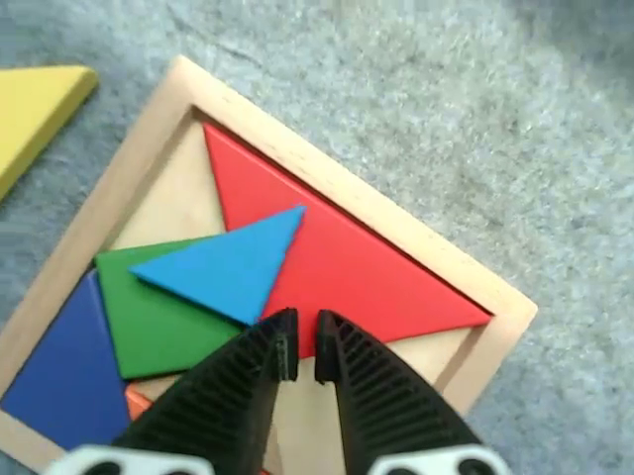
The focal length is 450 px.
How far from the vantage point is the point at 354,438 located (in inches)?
3.13

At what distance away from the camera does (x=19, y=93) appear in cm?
11.7

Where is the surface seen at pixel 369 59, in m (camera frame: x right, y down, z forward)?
(0.012, -0.052, 0.131)

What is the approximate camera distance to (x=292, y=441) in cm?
13.4

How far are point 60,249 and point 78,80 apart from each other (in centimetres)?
4.5

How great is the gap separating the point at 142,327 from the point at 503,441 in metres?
0.114

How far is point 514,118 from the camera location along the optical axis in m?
0.134

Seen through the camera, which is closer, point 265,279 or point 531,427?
point 265,279

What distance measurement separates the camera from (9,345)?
12.2 centimetres

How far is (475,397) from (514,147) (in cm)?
7.5

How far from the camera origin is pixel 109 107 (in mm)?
128

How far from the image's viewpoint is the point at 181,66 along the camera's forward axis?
120 mm

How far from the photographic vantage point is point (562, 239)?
138mm

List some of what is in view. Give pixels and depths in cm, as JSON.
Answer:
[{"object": "light blue triangle", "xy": [230, 267], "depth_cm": 11.8}, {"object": "tray", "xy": [327, 168], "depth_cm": 12.3}, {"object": "red triangle", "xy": [347, 262], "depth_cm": 12.4}]

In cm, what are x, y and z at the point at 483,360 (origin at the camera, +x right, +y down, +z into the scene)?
(4.5, 3.6, 13.0)

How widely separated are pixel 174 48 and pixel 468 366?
0.407ft

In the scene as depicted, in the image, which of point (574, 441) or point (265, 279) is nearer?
point (265, 279)
